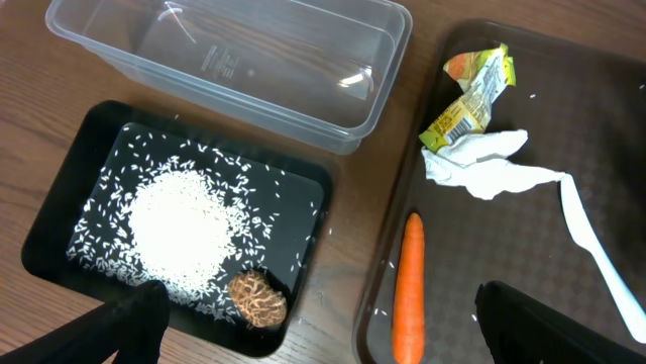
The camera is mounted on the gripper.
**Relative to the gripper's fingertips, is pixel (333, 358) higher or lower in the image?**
lower

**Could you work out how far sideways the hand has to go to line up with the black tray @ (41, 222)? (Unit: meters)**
left 0.288 meters

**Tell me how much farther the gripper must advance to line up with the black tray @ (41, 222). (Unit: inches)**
8.1 inches

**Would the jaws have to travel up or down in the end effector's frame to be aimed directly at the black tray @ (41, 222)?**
down

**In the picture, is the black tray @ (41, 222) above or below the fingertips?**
above

